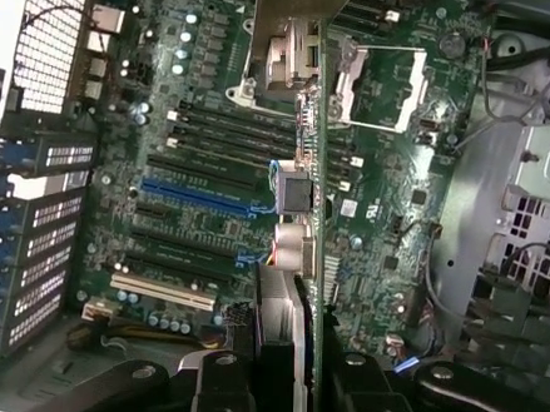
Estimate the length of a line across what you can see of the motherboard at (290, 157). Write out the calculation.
Physical span ≈ 30.0 cm
Endpoints: (81, 109), (445, 193)
Apparent span = √((445 - 81)² + (193 - 109)²) = 374 px
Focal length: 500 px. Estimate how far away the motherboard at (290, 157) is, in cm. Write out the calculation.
Distance = focal length × physical span / apparent span = 500 × 30.0 / 374 = 40.1 cm
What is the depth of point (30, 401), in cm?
28.5
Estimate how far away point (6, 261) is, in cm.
29.7
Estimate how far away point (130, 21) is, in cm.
39.3
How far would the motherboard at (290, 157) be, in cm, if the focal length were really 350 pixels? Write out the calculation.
Distance = focal length × physical span / apparent span = 350 × 30.0 / 374 = 28.1 cm
